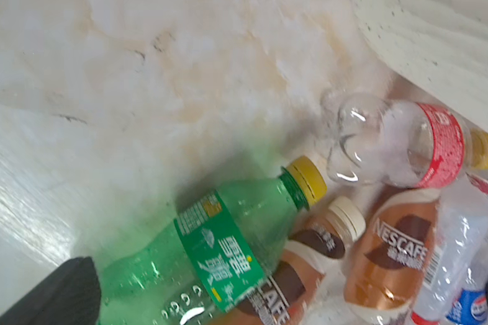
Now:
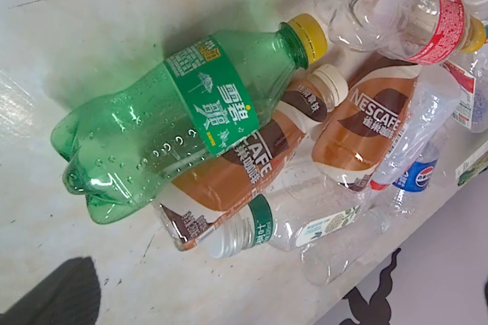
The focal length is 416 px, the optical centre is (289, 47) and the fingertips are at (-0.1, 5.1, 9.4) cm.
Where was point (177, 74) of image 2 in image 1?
[183, 232]
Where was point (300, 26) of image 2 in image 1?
[298, 170]
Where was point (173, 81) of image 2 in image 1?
[179, 240]
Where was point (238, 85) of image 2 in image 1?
[237, 237]
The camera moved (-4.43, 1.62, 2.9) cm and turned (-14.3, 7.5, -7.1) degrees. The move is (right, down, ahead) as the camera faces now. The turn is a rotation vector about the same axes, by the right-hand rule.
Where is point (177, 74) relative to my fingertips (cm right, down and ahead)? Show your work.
Match in image 1: (183, 232)
Lens distortion: small
With the camera's turn undone = (183, 232) rotated by (14.3, -7.5, 7.1) degrees = (117, 106)
Parallax in x = 117 - 177 = -60 px
Pixels from centre = 117 - 289 = -172 px
Depth = (focal length * move right - pixels from centre * move ahead) / parallax = (416 * (-4.43) - (-172) * 2.9) / (-60) = (-1842.88 - (-498.8)) / (-60) = -1344.08 / (-60) = 22.4 cm
Right of the camera = (x - centre x) * depth / focal length = (177 - 289) * 22.4 / 416 = -6.0 cm
Down from the camera = (y - centre y) * depth / focal length = (74 - 47) * 22.4 / 416 = 1.5 cm
From the fingertips = (right, down, depth) - fingertips = (-6.0, 1.5, 22.4) - (-0.1, 5.1, 9.4) = (-5.9, -3.6, 13.0) cm
Between the fingers? no
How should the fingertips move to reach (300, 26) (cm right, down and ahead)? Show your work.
Match in image 1: (298, 170)
Lens distortion: small
With the camera's turn undone = (298, 170) rotated by (14.3, -7.5, 7.1) degrees = (235, 60)
Parallax in x = 235 - 300 = -65 px
Pixels from centre = 235 - 289 = -54 px
Depth = (focal length * move right - pixels from centre * move ahead) / parallax = (416 * (-4.43) - (-54) * 2.9) / (-65) = (-1842.88 - (-156.6)) / (-65) = -1686.28 / (-65) = 25.9 cm
Right of the camera = (x - centre x) * depth / focal length = (300 - 289) * 25.9 / 416 = 0.7 cm
Down from the camera = (y - centre y) * depth / focal length = (26 - 47) * 25.9 / 416 = -1.3 cm
From the fingertips = (right, down, depth) - fingertips = (0.7, -1.3, 25.9) - (-0.1, 5.1, 9.4) = (0.8, -6.4, 16.5) cm
Between the fingers? no
